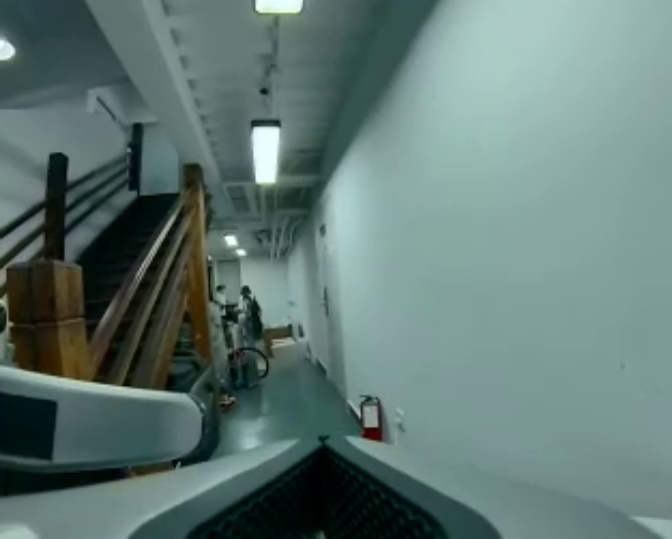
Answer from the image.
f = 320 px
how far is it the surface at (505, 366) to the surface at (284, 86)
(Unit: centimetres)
The distance is about 214.5 centimetres.

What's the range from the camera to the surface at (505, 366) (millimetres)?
I'd say 827 millimetres.

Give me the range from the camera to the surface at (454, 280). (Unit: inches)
Approximately 42.8 inches.

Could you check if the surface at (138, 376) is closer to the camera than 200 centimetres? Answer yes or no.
Yes.

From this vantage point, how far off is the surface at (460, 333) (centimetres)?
That's 105.5 centimetres.

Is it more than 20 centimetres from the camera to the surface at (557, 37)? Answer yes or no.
Yes.

